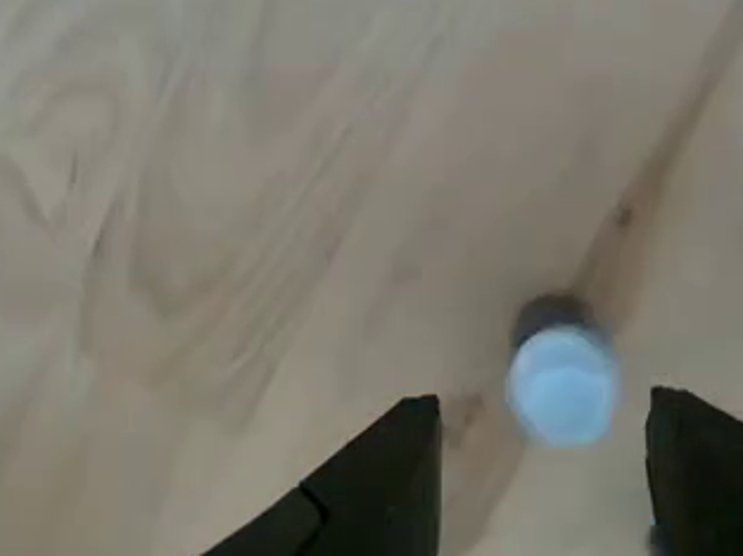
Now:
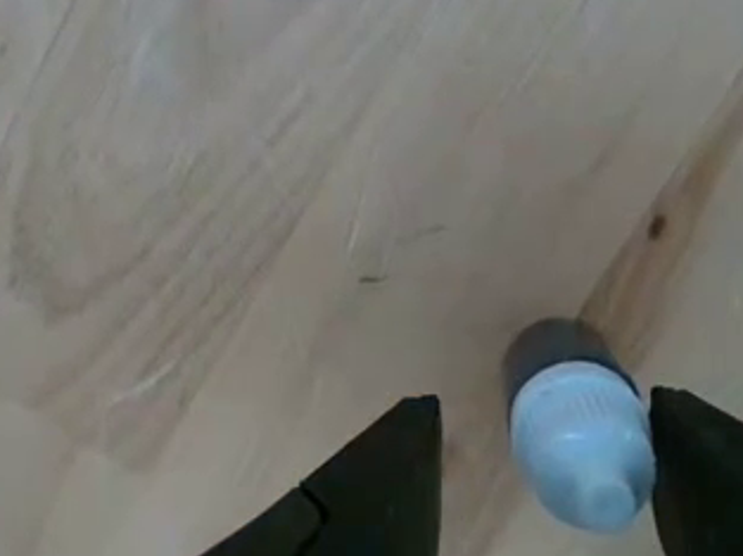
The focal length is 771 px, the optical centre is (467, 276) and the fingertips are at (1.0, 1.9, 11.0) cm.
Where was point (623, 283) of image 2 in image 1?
[601, 264]
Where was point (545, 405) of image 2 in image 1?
[537, 359]
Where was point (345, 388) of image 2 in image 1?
[389, 357]
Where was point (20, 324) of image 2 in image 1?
[137, 324]
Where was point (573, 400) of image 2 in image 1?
[561, 360]
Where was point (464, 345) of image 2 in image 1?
[479, 318]
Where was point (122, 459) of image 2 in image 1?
[223, 423]
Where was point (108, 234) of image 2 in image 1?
[200, 251]
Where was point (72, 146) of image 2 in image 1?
[170, 185]
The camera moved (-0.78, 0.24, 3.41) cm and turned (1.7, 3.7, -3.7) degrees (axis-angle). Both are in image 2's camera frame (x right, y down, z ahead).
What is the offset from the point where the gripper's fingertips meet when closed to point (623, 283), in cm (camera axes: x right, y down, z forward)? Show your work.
In image 1: (601, 264)
Lens distortion: small
Without the rotation = (601, 264) rotated by (-1.7, -3.7, 3.7) degrees = (550, 294)
Disparity in x = 550 − 623 = -73 px
Pixels from centre = 550 − 467 = 83 px
Depth = (focal length × move right − pixels from centre × move ahead) / disparity = (771 × (-0.78) − 83 × 3.41) / (-73) = (-601.38 − 283.03) / (-73) = -884.41 / (-73) = 12.1 cm
Right of the camera = (x − centre x) × depth / focal length = (623 − 467) × 12.1 / 771 = 2.4 cm
Down from the camera = (y − centre y) × depth / focal length = (283 − 276) × 12.1 / 771 = 0.1 cm
Offset = (right, down, depth) − fingertips = (2.4, 0.1, 12.1) − (1.0, 1.9, 11.0) = (1.4, -1.8, 1.1) cm
Would the fingertips close on that exact spot? no
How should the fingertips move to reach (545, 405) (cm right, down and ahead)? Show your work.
In image 1: (537, 359)
Lens distortion: small
Without the rotation = (537, 359) rotated by (-1.7, -3.7, 3.7) degrees = (481, 385)
Disparity in x = 481 − 545 = -64 px
Pixels from centre = 481 − 467 = 14 px
Depth = (focal length × move right − pixels from centre × move ahead) / disparity = (771 × (-0.78) − 14 × 3.41) / (-64) = (-601.38 − 47.74) / (-64) = -649.12 / (-64) = 10.1 cm
Right of the camera = (x − centre x) × depth / focal length = (545 − 467) × 10.1 / 771 = 1.0 cm
Down from the camera = (y − centre y) × depth / focal length = (405 − 276) × 10.1 / 771 = 1.7 cm
Offset = (right, down, depth) − fingertips = (1.0, 1.7, 10.1) − (1.0, 1.9, 11.0) = (0.0, -0.2, -0.9) cm
Would the fingertips close on that exact spot? yes
